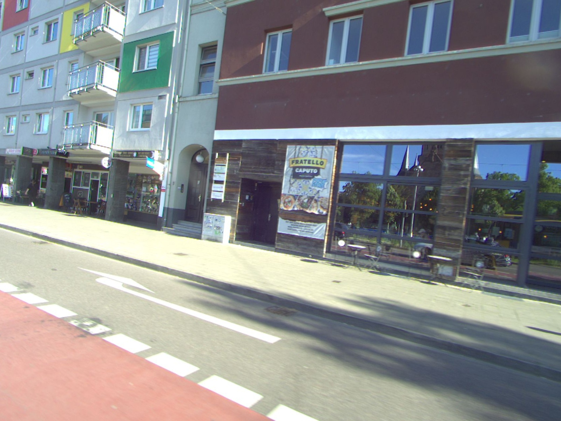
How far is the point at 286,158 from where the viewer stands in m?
12.4

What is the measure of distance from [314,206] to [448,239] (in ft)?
13.6

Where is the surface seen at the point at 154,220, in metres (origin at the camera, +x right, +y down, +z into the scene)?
(-7.22, 0.56, 19.50)

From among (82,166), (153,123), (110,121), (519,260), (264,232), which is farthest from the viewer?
(82,166)

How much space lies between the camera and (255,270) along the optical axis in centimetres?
874

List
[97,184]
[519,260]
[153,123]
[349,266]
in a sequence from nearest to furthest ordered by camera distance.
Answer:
[519,260] < [349,266] < [153,123] < [97,184]

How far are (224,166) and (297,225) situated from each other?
3.94 meters

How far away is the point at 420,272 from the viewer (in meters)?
10.0

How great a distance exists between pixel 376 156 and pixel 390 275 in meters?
9.96

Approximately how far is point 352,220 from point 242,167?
593 centimetres

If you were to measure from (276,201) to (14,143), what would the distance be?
67.6 feet

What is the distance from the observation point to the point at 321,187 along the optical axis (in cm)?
1165

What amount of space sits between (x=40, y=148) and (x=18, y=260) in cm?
1772

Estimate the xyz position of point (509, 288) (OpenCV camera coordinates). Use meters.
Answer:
(5.86, 1.93, 8.98)

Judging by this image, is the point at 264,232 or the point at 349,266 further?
the point at 264,232

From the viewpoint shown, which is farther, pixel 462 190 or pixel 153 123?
pixel 153 123

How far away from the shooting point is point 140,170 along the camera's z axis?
2035 centimetres

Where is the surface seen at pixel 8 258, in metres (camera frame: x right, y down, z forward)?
(-5.77, 0.99, 7.15)

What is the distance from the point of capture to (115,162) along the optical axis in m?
17.6

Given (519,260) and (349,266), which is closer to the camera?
(519,260)

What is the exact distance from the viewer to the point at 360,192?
16.4 metres

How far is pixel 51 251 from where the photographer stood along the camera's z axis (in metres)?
8.92

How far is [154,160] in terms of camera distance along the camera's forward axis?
15528 millimetres
